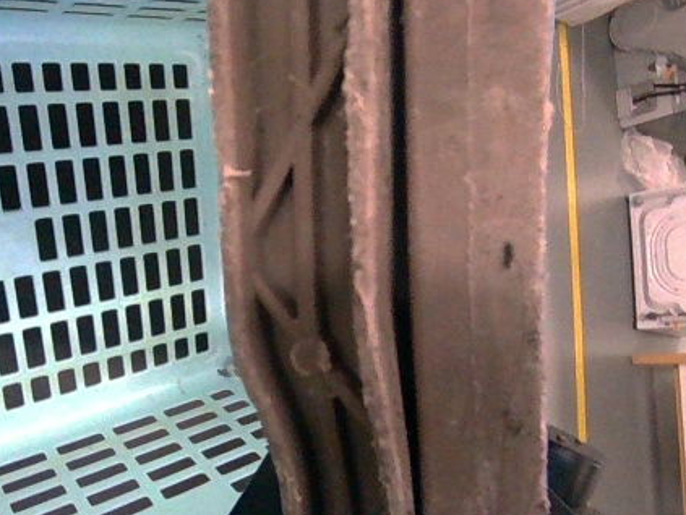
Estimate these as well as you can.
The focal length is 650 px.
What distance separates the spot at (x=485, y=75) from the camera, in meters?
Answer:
0.075 meters or so.
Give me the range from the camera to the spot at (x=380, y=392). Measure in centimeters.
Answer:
Somewhere near 7.4 centimeters.
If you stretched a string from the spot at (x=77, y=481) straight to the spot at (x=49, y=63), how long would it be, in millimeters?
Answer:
It comes to 198 millimeters.
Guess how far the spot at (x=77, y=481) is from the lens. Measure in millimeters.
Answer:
Depth: 302 millimeters.
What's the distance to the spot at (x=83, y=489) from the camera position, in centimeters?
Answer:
Depth: 29.7 centimeters.
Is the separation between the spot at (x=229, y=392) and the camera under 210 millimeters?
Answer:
No.
